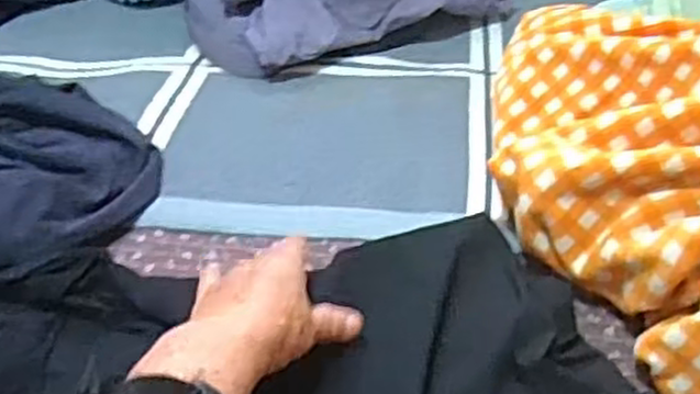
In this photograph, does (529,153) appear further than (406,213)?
No

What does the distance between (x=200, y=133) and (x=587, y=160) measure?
38.9 cm

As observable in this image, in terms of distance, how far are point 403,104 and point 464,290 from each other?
0.29 m

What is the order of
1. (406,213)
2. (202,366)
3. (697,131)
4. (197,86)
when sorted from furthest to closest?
(197,86)
(406,213)
(697,131)
(202,366)

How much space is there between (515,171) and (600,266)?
98mm

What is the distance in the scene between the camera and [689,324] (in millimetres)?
527

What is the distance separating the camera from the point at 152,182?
2.430ft

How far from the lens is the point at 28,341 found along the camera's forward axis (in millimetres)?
610

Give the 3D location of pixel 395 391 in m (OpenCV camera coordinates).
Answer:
(0.031, 0.128, 0.558)

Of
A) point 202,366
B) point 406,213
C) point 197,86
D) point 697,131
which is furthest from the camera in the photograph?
point 197,86

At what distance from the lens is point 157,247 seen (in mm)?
694

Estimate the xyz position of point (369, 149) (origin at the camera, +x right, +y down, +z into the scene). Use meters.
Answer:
(0.020, -0.048, 0.795)

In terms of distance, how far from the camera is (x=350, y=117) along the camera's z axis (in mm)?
839

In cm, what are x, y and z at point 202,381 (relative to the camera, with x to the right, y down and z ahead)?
(-7.5, 9.3, 42.9)

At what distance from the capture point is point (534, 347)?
558 millimetres

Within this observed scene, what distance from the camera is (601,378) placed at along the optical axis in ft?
1.86

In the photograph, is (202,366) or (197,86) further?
(197,86)

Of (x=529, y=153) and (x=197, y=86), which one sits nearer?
(x=529, y=153)

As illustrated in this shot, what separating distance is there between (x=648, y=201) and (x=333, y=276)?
234mm

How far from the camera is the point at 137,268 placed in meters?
0.67

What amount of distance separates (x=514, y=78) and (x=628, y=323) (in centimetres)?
24.8

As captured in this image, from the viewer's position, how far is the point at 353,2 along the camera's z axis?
35.61 inches

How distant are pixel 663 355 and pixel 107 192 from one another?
1.469ft
